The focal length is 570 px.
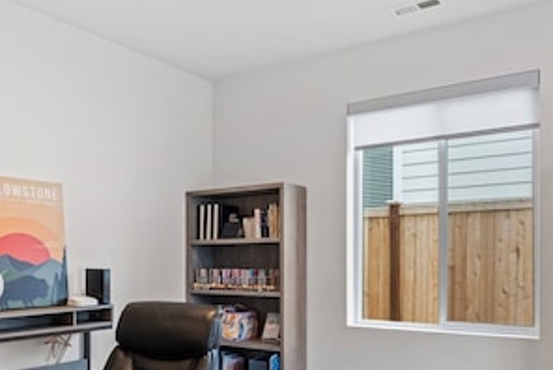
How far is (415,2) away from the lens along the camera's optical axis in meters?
3.26

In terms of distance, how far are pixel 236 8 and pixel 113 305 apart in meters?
1.87

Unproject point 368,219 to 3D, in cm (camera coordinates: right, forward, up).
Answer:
(64, 390, -25)

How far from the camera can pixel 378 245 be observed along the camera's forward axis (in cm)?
397

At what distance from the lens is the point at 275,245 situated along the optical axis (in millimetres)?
4030

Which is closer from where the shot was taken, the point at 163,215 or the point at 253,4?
the point at 253,4

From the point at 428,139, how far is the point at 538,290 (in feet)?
3.63

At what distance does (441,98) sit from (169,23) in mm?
1677

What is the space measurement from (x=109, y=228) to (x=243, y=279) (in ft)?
3.15

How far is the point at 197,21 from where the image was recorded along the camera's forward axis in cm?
352

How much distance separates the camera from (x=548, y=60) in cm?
318

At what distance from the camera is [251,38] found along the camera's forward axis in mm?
3765

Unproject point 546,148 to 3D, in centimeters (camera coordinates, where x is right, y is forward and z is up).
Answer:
(145, 310, 18)

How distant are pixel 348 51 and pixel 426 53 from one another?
0.54m

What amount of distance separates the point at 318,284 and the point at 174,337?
4.78 ft

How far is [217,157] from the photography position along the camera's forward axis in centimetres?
450

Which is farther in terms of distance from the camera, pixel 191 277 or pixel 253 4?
pixel 191 277

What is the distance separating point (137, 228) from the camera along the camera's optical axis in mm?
3836

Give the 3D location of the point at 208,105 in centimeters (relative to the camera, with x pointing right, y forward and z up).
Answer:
(-52, 456, 59)

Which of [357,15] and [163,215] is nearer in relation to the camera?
[357,15]

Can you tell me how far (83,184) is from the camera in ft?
11.5
